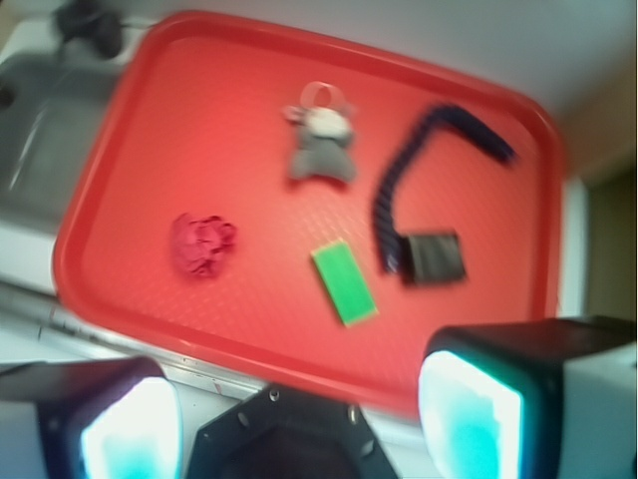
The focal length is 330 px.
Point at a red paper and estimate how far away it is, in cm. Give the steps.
Location: (201, 242)
Edge pixels: (171, 244), (233, 250)
Size in pixels = √((233 − 171)² + (250 − 244)²) = 62 px
Actual size ≈ 5.0 cm
Distance from the camera = focal length × actual size / size in pixels = 330 × 5.0 / 62 = 26.6 cm
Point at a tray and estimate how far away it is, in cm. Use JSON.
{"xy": [179, 110], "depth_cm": 28.9}
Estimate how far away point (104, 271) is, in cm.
26.3
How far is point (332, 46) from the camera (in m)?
0.296
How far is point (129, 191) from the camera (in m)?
0.275
